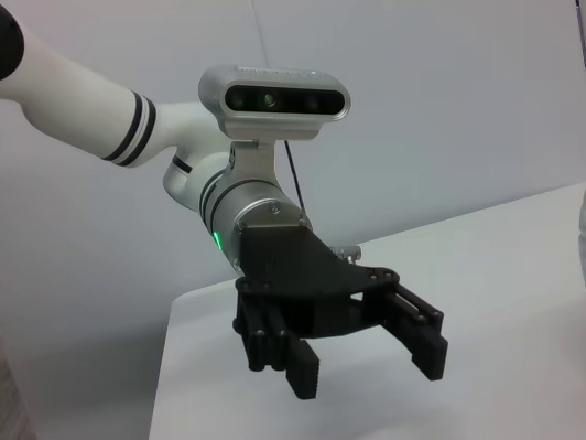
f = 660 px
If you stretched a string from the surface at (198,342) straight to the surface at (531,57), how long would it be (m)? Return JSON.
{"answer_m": 0.551}
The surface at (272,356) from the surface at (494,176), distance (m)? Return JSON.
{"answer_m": 0.624}
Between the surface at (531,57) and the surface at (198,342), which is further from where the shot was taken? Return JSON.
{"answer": "surface at (531,57)"}
